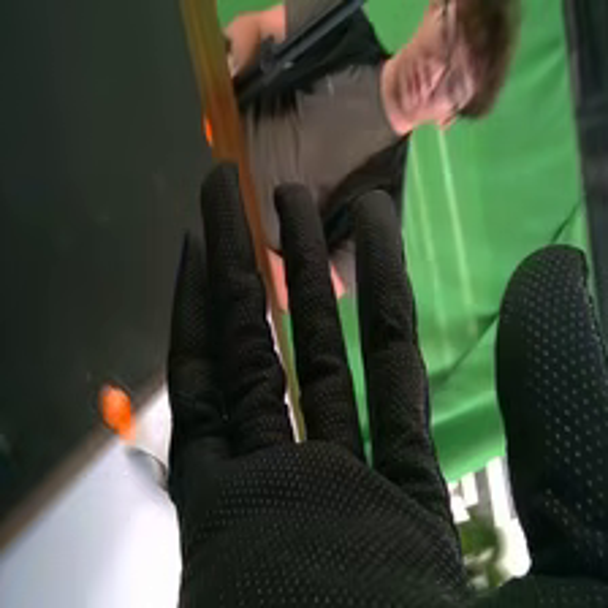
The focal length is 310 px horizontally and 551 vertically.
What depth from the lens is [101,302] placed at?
0.187 meters

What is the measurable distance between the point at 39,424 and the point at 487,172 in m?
1.566

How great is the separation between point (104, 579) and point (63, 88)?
0.165 m

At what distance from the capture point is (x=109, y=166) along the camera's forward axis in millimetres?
214

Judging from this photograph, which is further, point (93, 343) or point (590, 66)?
point (590, 66)

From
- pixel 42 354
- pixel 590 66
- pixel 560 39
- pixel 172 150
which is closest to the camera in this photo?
pixel 42 354

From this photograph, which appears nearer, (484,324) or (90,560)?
(90,560)

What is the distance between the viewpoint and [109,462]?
0.567 feet

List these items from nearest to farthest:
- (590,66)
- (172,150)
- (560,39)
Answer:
(172,150) → (560,39) → (590,66)

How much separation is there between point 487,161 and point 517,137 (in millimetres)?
138

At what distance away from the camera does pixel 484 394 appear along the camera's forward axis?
1.389 metres

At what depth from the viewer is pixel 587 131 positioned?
252.9 cm

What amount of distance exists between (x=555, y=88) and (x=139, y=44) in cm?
166.1

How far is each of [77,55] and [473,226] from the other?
1475mm

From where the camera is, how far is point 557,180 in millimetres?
1324

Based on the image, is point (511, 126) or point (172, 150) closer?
point (172, 150)

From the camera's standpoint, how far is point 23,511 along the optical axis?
13.1cm

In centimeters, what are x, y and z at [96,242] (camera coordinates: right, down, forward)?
(-13.2, -2.1, 19.1)

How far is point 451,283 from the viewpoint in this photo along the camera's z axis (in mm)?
1388

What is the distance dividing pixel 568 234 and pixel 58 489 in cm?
172.9

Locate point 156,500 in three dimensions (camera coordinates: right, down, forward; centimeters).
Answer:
(-9.8, 7.3, 19.9)

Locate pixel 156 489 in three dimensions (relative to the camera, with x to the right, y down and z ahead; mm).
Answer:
(-99, 70, 200)

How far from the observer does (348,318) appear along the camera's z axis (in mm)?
1380
